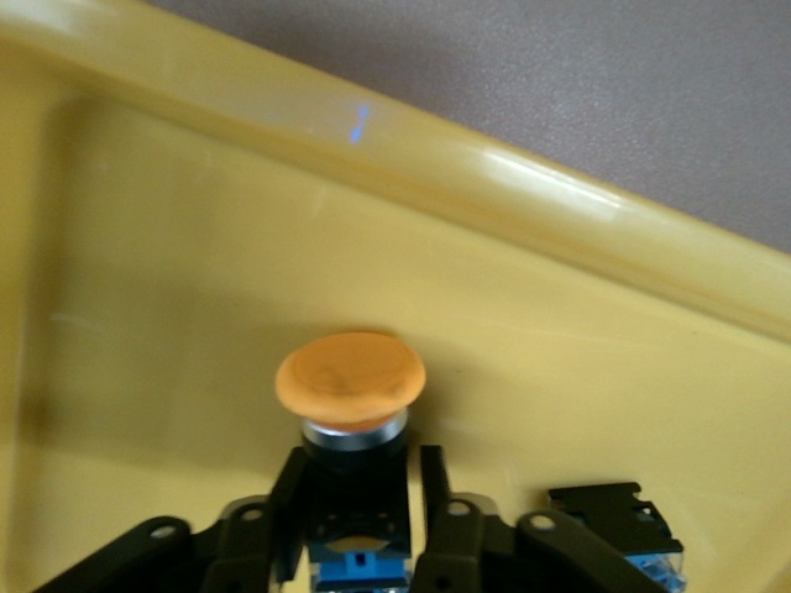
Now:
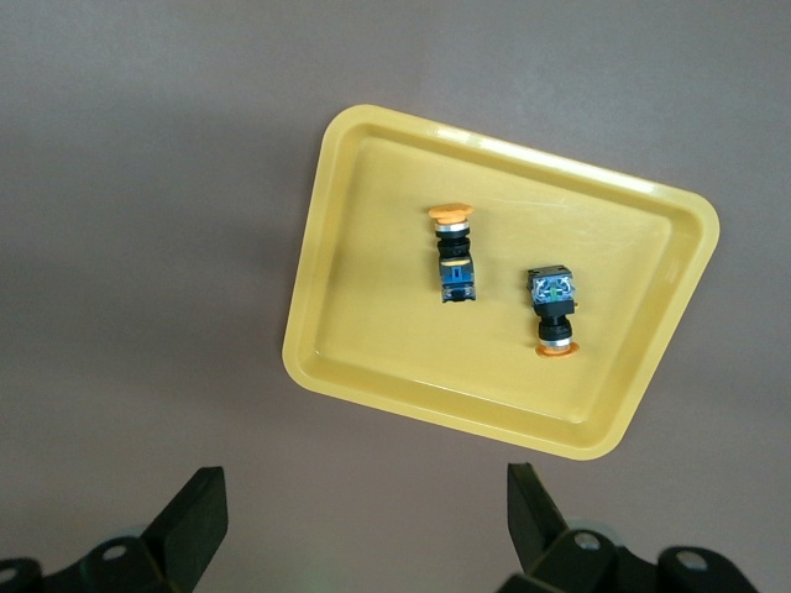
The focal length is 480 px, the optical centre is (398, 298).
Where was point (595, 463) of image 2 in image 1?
out of view
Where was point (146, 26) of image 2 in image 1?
out of view
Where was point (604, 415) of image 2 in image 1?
out of view
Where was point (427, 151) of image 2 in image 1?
[282, 163]
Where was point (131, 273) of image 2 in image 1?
out of view
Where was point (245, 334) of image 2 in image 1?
out of view
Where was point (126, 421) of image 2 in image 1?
out of view
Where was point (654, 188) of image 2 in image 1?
out of view
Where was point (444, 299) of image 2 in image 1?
out of view
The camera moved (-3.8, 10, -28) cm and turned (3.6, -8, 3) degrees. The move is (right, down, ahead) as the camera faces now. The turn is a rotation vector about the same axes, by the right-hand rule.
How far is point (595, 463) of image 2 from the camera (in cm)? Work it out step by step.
Match in image 1: out of view, so can't triangulate
Depth by eye ≈ 49.2 cm
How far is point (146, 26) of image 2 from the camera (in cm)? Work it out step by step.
Match in image 1: out of view, so can't triangulate
Depth by eye ≈ 39.6 cm
